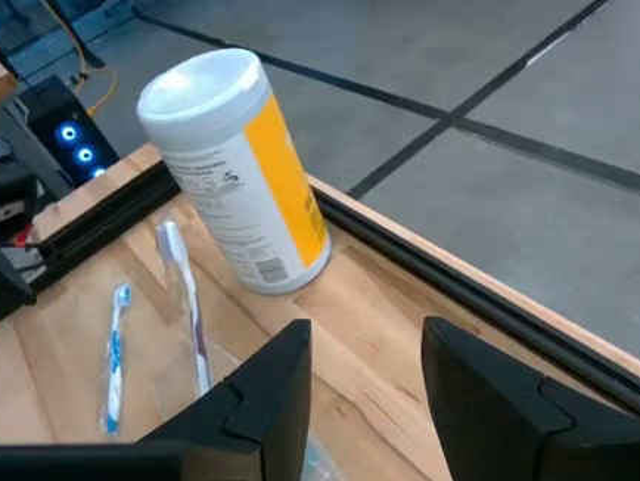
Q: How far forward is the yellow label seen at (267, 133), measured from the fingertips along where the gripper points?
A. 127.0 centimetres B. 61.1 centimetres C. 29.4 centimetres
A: C
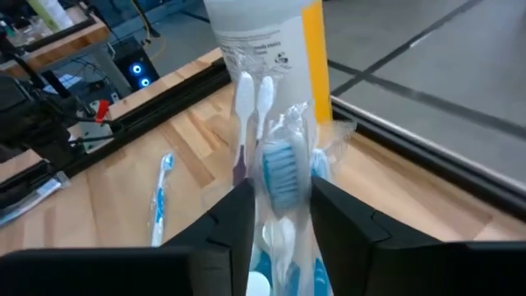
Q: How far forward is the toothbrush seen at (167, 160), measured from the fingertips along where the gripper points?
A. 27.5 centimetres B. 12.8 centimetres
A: A
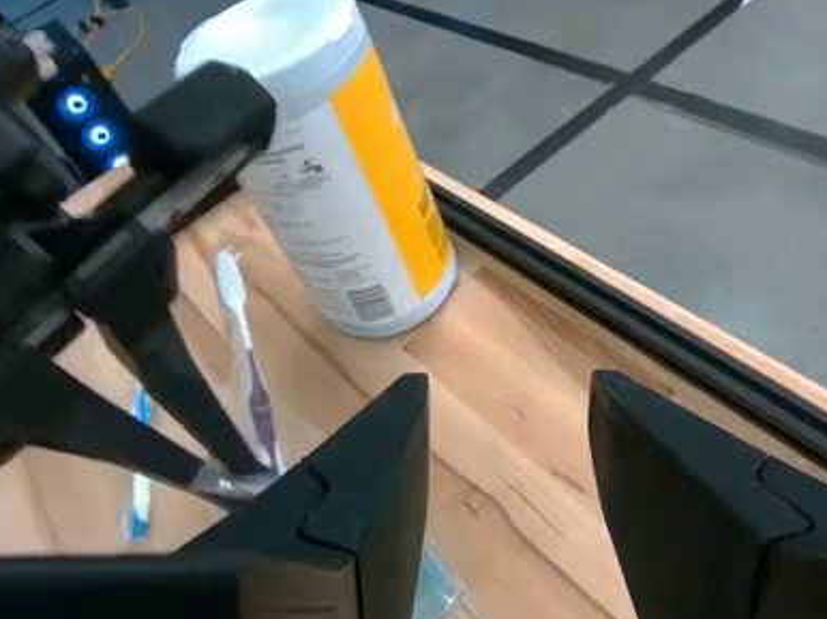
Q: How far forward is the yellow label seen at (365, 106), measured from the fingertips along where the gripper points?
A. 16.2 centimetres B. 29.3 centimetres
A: B
